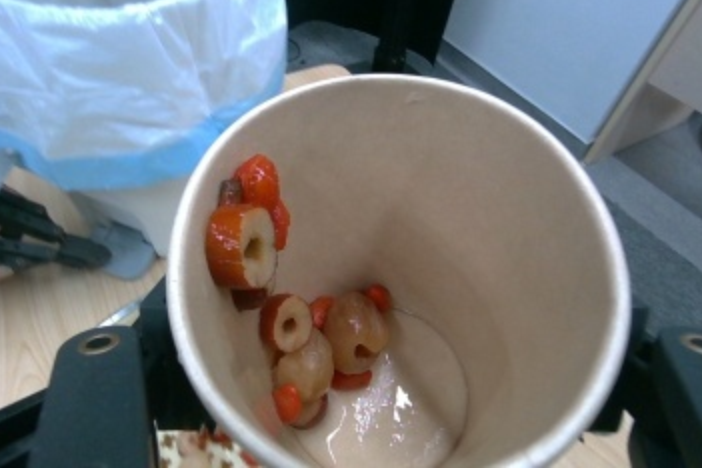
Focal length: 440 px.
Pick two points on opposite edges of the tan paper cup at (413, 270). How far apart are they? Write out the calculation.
Actual size: about 7.3 cm
Opposite edges: (168, 273), (624, 269)
Size in pixels = sqrt((624 - 168)^2 + (273 - 269)^2) = 456 px
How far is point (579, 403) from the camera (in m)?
0.060
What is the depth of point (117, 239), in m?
0.417
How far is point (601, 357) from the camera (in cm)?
6.4
